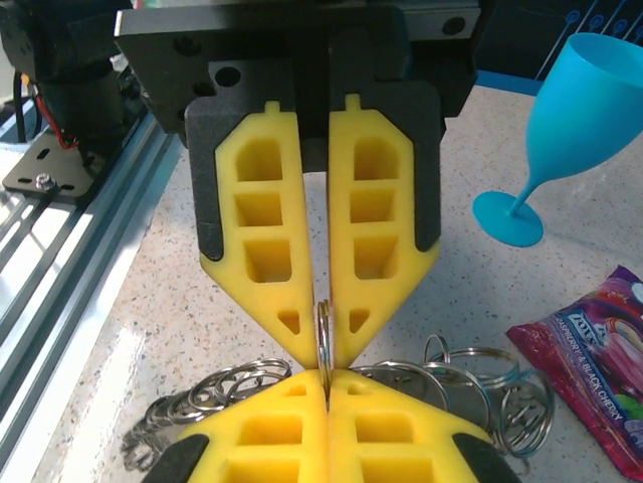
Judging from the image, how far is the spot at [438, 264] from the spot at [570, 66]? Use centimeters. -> roughly 17.6 cm
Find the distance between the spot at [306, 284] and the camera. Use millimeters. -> Its depth is about 92 mm.
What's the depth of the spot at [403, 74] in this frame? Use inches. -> Somewhere near 3.7 in.
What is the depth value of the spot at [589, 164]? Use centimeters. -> 30.7 cm or so.
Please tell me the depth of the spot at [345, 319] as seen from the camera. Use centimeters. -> Maybe 9.2 cm.
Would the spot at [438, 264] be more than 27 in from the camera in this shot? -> no
